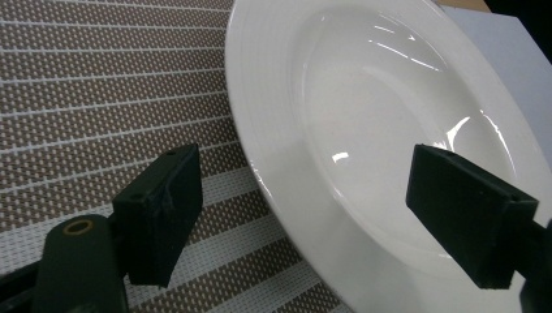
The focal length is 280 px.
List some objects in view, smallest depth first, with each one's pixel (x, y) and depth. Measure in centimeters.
brown striped placemat: [91, 91]; 10.6 cm
white ceramic plate: [331, 101]; 15.2 cm

